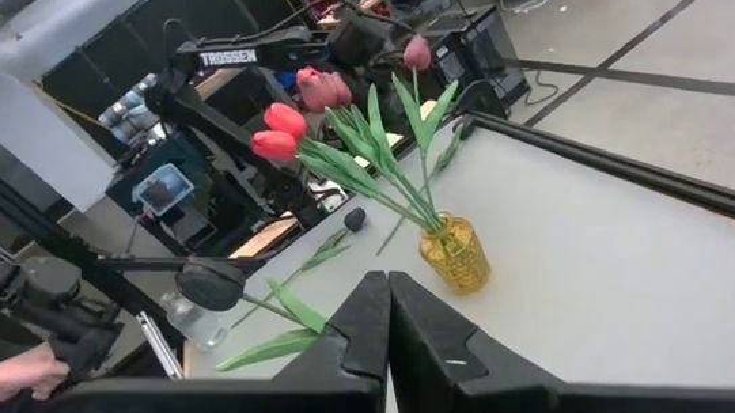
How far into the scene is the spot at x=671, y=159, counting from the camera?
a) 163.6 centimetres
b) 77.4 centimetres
a)
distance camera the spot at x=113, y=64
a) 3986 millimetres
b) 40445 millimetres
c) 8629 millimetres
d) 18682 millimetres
a)
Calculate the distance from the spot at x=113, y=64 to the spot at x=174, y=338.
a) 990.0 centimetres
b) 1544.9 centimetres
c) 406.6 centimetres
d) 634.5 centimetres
c)
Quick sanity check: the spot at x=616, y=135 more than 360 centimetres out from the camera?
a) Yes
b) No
b)
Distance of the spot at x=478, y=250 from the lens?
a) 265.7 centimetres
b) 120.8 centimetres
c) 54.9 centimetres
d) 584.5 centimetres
c)
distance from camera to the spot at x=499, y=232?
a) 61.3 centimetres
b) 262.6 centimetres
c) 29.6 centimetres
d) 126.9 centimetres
a)
